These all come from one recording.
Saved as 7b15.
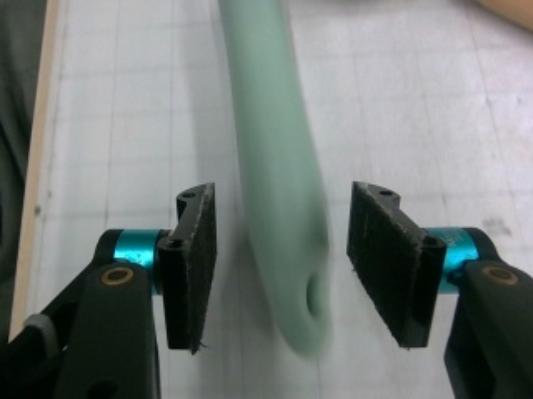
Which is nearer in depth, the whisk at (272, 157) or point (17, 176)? The whisk at (272, 157)
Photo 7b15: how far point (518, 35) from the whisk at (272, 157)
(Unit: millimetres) Around 120 mm
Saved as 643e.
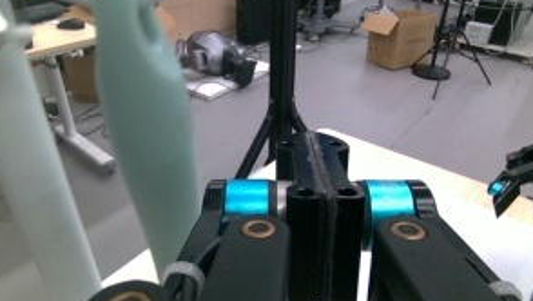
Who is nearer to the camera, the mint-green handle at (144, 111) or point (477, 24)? The mint-green handle at (144, 111)
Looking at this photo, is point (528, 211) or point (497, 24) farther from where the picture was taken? Point (497, 24)
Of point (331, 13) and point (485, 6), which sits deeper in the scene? Point (331, 13)
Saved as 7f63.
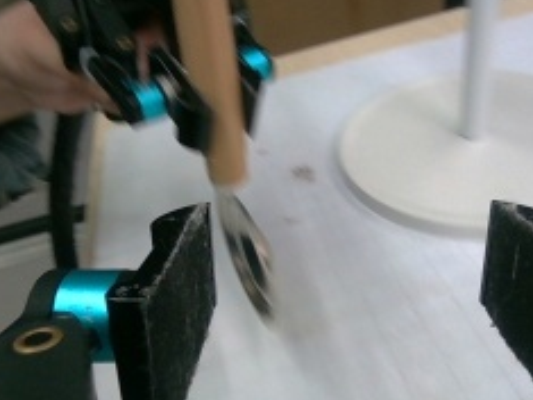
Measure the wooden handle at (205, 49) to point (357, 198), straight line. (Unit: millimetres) Around 210 mm
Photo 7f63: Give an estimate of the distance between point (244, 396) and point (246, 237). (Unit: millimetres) Around 90 mm
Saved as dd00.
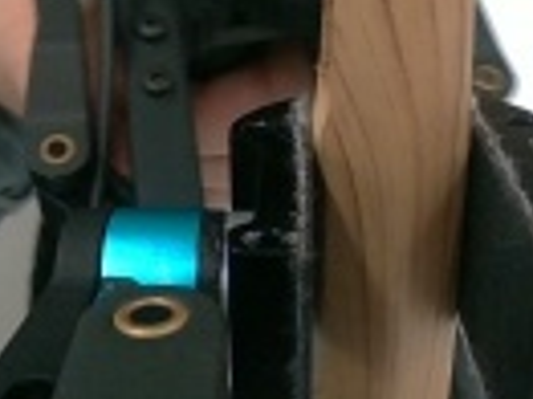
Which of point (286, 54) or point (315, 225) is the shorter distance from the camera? Point (315, 225)
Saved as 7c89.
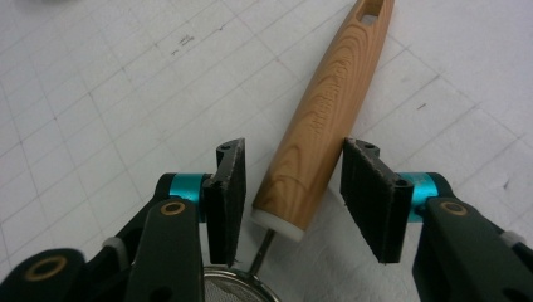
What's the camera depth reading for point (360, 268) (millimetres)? Around 102 mm
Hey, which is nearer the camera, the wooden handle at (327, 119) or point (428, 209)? Point (428, 209)
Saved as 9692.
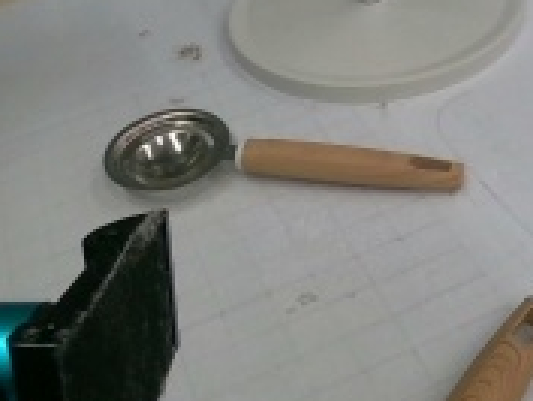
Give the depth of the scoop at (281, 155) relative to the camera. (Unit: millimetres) Around 354 mm
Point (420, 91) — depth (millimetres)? Around 396 mm
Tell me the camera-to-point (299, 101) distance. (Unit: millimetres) Around 417 mm
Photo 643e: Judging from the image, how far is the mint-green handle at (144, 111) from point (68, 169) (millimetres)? Around 1936 mm
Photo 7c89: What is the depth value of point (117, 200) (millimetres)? Around 132 mm
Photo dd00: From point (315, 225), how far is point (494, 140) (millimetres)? Around 20 mm
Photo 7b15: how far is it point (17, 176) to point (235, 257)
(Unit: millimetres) Around 184 mm
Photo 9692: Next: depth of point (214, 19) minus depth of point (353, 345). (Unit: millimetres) Around 221 mm
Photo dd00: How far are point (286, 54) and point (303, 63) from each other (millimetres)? Around 4 mm
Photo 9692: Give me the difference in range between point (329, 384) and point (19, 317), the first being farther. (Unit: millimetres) Around 196 mm
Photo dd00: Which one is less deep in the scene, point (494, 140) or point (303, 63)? Point (494, 140)
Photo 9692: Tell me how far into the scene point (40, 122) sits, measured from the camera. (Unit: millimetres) Around 455 mm
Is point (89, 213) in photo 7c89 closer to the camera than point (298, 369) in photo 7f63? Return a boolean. True
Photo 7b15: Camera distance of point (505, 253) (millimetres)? Around 124 mm
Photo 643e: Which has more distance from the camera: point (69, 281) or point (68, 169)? Point (68, 169)
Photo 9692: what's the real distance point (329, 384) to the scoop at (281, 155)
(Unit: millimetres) Around 131 mm
